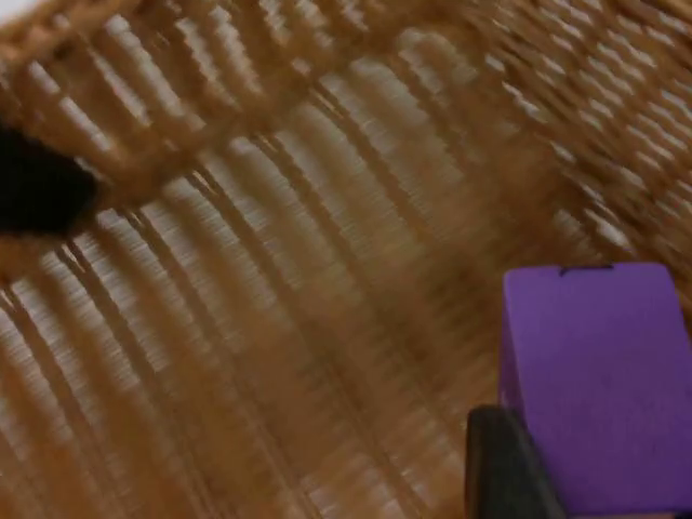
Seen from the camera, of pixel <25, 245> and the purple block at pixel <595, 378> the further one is pixel <25, 245>.
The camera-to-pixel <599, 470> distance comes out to 99 mm.
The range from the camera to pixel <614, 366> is 107 mm.
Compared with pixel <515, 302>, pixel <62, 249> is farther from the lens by 110 mm.
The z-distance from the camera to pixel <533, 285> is 118 mm.
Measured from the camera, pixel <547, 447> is 101 mm away.
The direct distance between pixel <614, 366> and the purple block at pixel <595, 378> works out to 4 mm.
